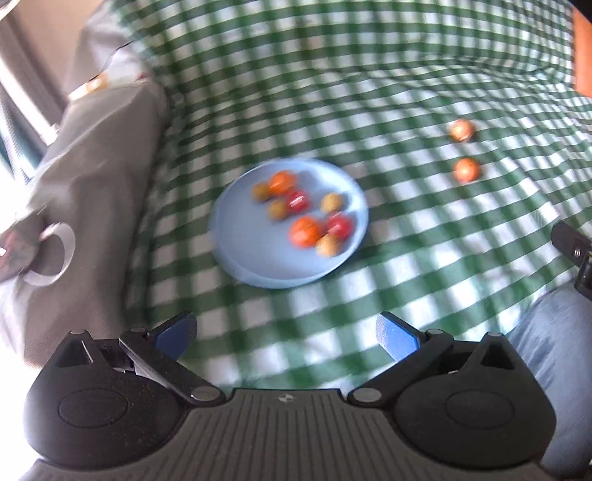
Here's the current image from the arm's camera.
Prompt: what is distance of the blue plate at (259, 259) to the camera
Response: Roughly 339 millimetres

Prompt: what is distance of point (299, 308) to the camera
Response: Roughly 308 millimetres

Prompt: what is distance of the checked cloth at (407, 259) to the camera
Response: Roughly 316 millimetres

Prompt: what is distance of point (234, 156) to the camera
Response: Roughly 454 millimetres

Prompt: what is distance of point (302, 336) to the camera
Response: Roughly 292 millimetres

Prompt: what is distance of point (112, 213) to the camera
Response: Roughly 311 millimetres

